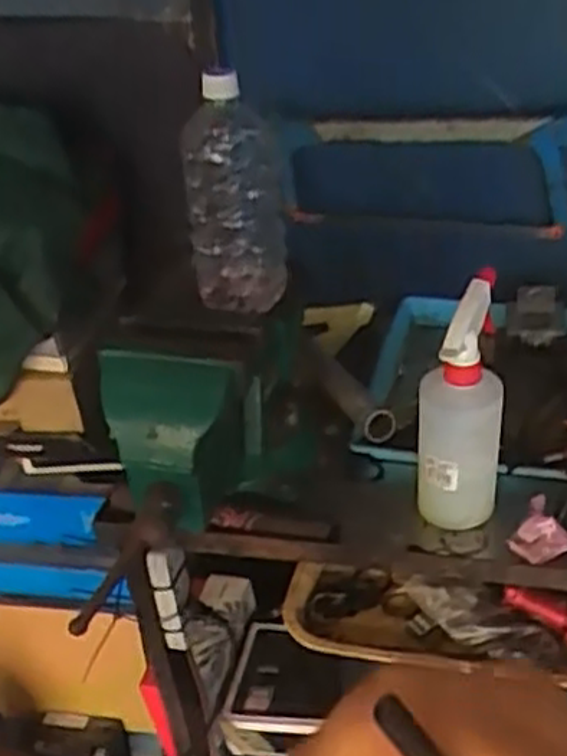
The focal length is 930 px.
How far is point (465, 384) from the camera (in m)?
0.785
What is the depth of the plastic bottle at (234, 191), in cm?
83.7
